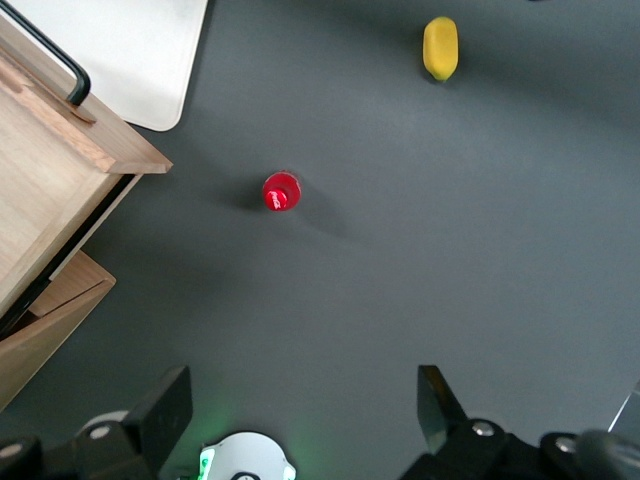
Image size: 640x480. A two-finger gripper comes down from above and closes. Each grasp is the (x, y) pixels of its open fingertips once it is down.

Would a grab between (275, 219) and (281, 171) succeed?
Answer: Yes

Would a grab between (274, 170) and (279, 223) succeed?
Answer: Yes

